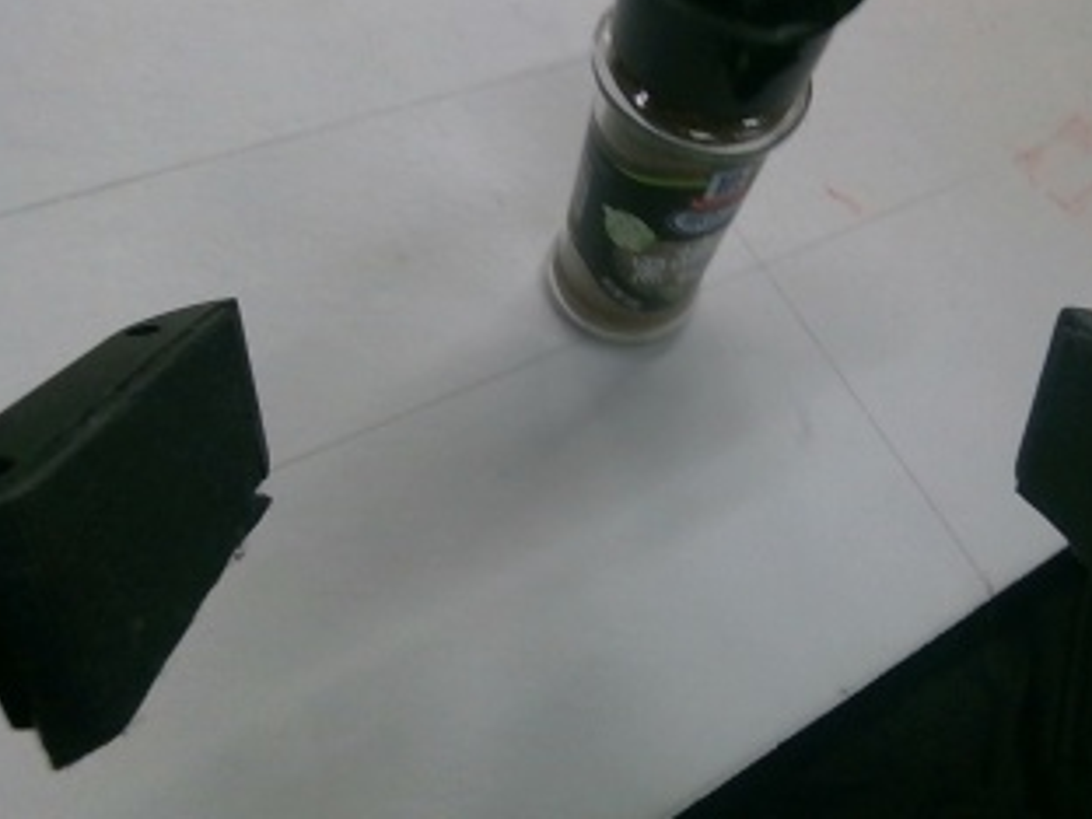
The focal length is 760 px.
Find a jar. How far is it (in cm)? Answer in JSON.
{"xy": [677, 173], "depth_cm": 14.5}
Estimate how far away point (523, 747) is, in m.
0.157
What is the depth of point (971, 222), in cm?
24.0
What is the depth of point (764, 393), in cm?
20.2
